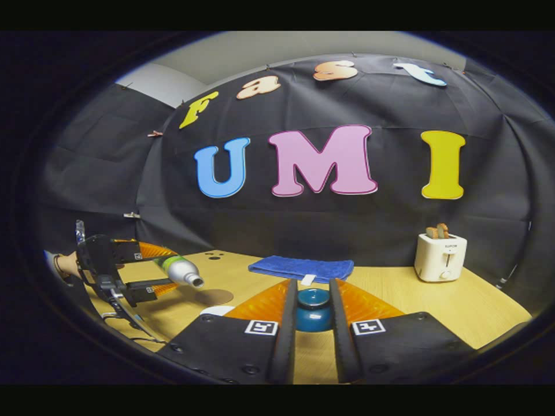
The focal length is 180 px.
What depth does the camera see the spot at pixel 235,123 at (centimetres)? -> approximately 66.3 cm
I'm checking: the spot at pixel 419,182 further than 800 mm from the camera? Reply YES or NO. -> NO
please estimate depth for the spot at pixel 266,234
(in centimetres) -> approximately 67.3 cm
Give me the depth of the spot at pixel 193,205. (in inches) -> approximately 33.4 in
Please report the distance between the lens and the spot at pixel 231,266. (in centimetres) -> approximately 61.7 cm
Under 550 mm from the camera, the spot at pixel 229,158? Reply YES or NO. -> NO
